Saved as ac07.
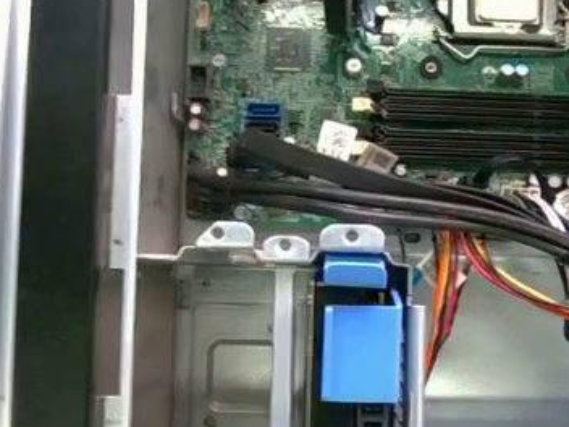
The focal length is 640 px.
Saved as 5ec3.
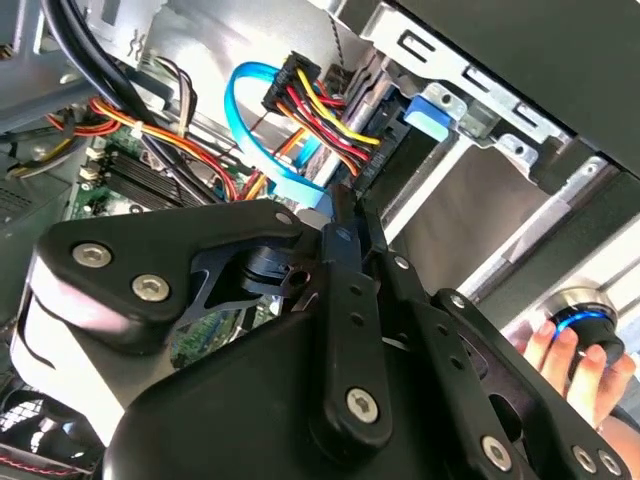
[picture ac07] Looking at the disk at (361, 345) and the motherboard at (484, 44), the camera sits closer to the disk.
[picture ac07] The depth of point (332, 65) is 321 millimeters.
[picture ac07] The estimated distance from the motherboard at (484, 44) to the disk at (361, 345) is 206 millimeters.
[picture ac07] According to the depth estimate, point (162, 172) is 281 millimeters from the camera.
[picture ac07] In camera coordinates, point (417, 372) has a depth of 175 millimeters.
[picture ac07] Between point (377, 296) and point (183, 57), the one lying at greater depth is point (183, 57).
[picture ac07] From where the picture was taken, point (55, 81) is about 164 millimeters away.
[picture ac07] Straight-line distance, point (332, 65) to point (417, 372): 189 millimeters.
